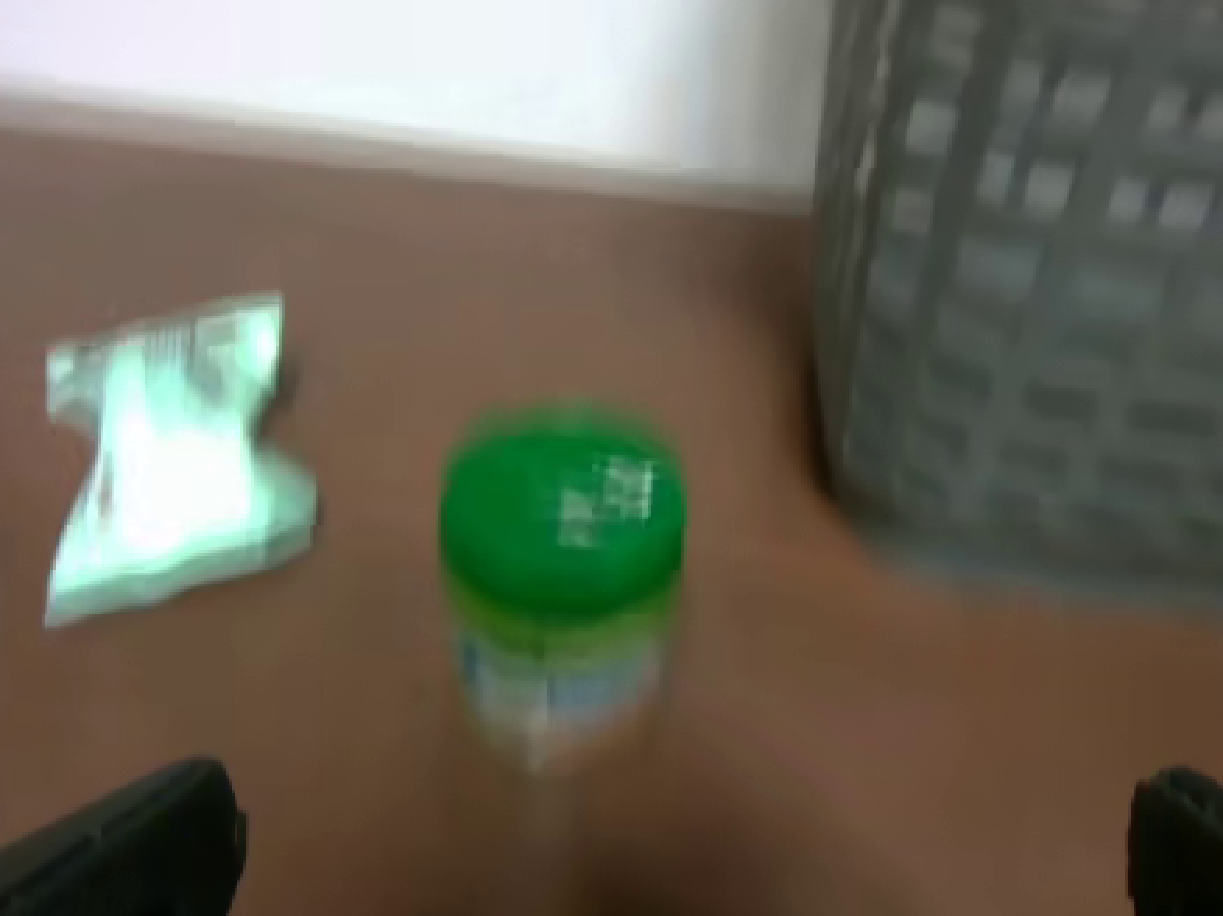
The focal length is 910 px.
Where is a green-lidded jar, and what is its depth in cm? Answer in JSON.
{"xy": [565, 501], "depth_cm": 23.6}
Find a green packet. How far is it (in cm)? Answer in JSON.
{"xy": [194, 506], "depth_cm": 29.1}
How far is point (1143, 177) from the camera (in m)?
0.217
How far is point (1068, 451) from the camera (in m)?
0.286
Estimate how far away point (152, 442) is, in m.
0.291
